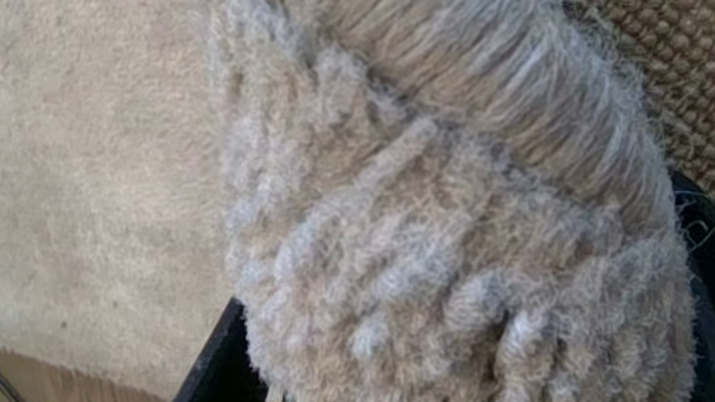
As for pixel column 153, row 17 and pixel column 40, row 268, the farther away is pixel column 40, row 268.
As for pixel column 21, row 118 and pixel column 129, row 23, the farther away is pixel column 21, row 118.
The depth of pixel column 100, row 20 is 51.0 cm.
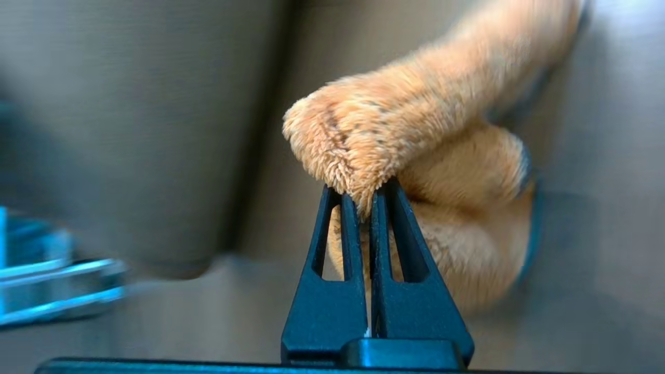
As for pixel column 628, row 18 and pixel column 441, row 154, the farther away is pixel column 628, row 18.
The depth of pixel column 431, row 204 is 14.0 cm.
